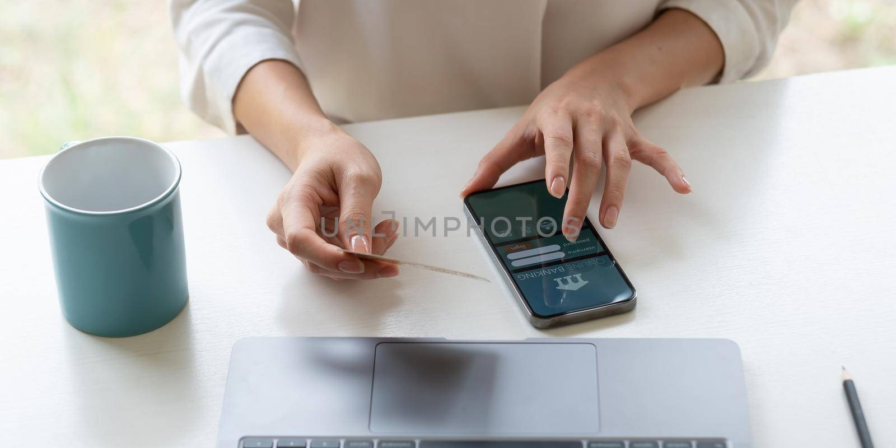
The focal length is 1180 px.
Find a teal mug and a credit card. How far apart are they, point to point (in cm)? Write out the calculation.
Teal mug: pixel (116, 234), depth ≈ 65.4 cm
Credit card: pixel (415, 265), depth ≈ 68.0 cm
Offset across the image ≈ 16.5 cm
Depth offset = 68.0 - 65.4 = 2.6 cm
Distance = √(offset across the image² + depth offset²) = √(16.5² + 2.6²) = 16.7 cm
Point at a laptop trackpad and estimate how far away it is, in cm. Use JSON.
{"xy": [485, 389], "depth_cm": 67.9}
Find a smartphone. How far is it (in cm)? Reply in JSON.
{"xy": [547, 256], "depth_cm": 75.4}
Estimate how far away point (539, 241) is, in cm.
76.5
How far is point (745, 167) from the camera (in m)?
0.82
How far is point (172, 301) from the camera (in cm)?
71.2
